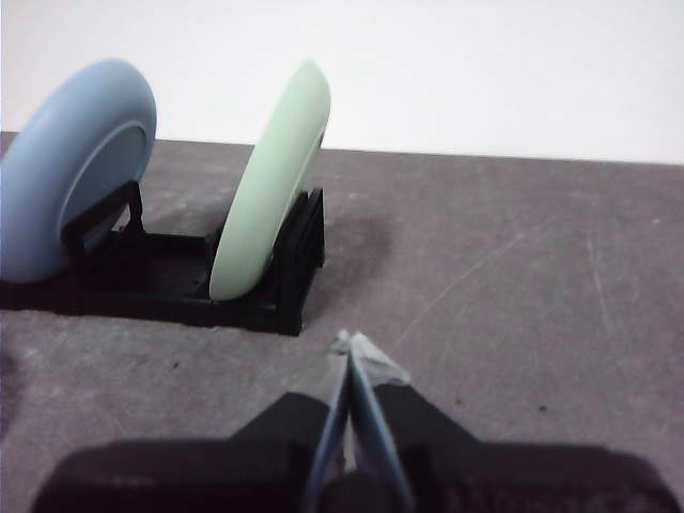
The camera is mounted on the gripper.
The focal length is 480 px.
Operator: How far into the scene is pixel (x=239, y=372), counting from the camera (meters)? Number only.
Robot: 0.339
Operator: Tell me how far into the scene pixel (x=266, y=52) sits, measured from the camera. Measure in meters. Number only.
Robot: 0.743
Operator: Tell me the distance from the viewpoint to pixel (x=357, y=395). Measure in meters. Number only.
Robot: 0.107
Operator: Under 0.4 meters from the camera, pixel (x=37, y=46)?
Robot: no
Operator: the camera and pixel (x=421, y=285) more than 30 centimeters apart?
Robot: yes
